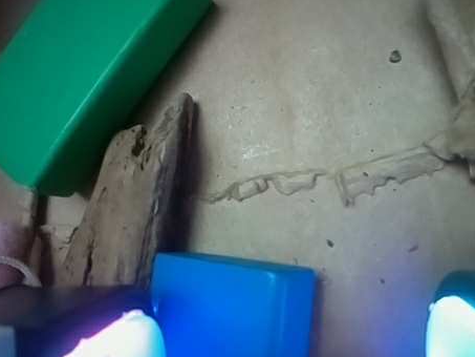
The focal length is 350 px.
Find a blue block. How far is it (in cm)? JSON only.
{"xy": [233, 316], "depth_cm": 6.1}
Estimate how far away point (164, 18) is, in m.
0.074
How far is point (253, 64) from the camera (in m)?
0.081
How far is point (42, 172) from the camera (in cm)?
7.1
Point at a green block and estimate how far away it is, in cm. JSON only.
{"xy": [84, 59], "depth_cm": 7.2}
